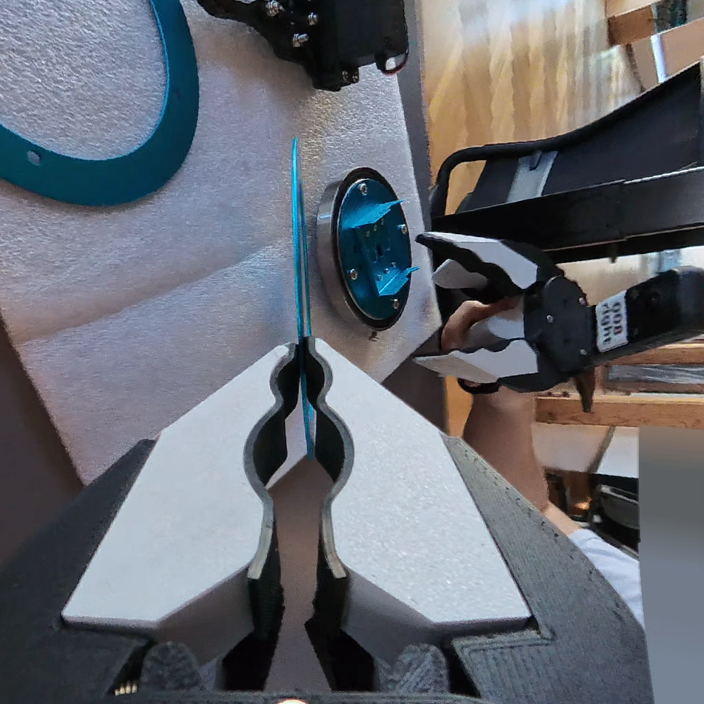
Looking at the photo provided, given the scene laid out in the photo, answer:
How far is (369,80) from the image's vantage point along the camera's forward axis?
0.332 metres

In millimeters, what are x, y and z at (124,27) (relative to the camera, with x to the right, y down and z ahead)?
(-85, -118, 183)

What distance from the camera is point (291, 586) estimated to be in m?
0.253

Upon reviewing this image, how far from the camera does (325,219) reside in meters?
0.267

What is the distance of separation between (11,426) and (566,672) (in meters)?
0.159

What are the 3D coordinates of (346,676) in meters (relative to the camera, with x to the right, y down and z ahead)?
(-0.005, 0.189, 0.271)

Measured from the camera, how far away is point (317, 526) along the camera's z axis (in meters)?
0.274

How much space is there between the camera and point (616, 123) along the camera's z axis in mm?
1184

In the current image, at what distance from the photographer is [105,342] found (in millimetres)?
169

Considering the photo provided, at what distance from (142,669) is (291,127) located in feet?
0.855

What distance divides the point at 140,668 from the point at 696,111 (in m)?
1.256

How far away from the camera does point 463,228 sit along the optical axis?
2.599ft

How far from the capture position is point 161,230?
0.192 metres

